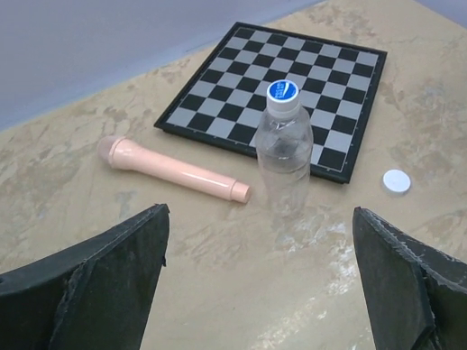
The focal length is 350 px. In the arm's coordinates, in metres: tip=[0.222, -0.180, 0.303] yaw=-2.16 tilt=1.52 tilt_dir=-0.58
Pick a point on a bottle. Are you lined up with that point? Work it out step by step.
Bottle: at (285, 138)
Going straight down, the gripper lands at: (282, 348)
Error right in the picture ≈ 0.009 m
Error up in the picture ≈ 0.158 m
Picture right, in the arm's axes = (cos(yaw), sin(yaw)) = (cos(-2.16), sin(-2.16)) = (-0.556, -0.831)
Picture up, in the arm's axes = (-sin(yaw), cos(yaw)) = (0.831, -0.556)
Move = error right · picture right + error up · picture up = 0.009 · (-0.556, -0.831) + 0.158 · (0.831, -0.556) = (0.126, -0.095) m
New position = tip + move = (0.222, -0.180) + (0.126, -0.095) = (0.348, -0.275) m
Length of the move = √(0.126² + (-0.095)²) = 0.158 m
Lined up (within 0.02 m)? 0.158 ≥ 0.02, so no
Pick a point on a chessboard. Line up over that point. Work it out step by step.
Chessboard: at (216, 110)
Going straight down, the gripper lands at: (282, 348)
Error right in the picture ≈ -0.105 m
Error up in the picture ≈ 0.342 m
Picture right, in the arm's axes = (cos(yaw), sin(yaw)) = (cos(-2.16), sin(-2.16)) = (-0.556, -0.831)
Picture up, in the arm's axes = (-sin(yaw), cos(yaw)) = (0.831, -0.556)
Move = error right · picture right + error up · picture up = -0.105 · (-0.556, -0.831) + 0.342 · (0.831, -0.556) = (0.343, -0.103) m
New position = tip + move = (0.222, -0.180) + (0.343, -0.103) = (0.565, -0.283) m
Length of the move = √(0.343² + (-0.103)²) = 0.358 m
Lined up to begin with (within 0.02 m)? 0.358 ≥ 0.02, so no
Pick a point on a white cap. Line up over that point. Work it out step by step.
White cap: at (283, 102)
Going straight down, the gripper lands at: (282, 348)
Error right in the picture ≈ 0.008 m
Error up in the picture ≈ 0.161 m
Picture right, in the arm's axes = (cos(yaw), sin(yaw)) = (cos(-2.16), sin(-2.16)) = (-0.556, -0.831)
Picture up, in the arm's axes = (-sin(yaw), cos(yaw)) = (0.831, -0.556)
Move = error right · picture right + error up · picture up = 0.008 · (-0.556, -0.831) + 0.161 · (0.831, -0.556) = (0.129, -0.096) m
New position = tip + move = (0.222, -0.180) + (0.129, -0.096) = (0.351, -0.276) m
Length of the move = √(0.129² + (-0.096)²) = 0.161 m
Lined up to begin with (within 0.02 m)? 0.161 ≥ 0.02, so no
